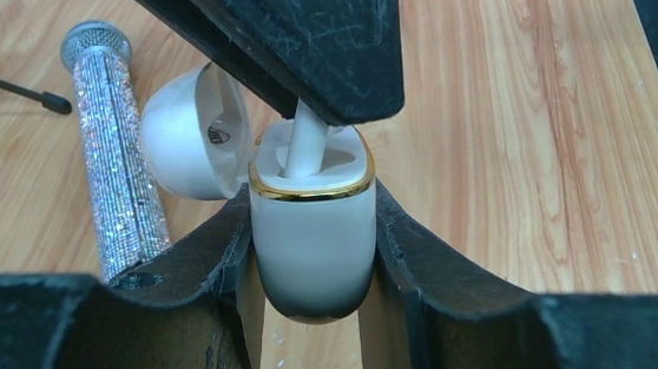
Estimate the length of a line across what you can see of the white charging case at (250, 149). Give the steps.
Physical span ≈ 5.5 cm
Edge pixels: (181, 76), (371, 277)
Span in pixels = √((371 − 181)² + (277 − 76)²) = 277 px
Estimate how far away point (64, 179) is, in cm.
35.6
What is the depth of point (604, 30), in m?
0.35
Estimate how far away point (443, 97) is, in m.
0.34
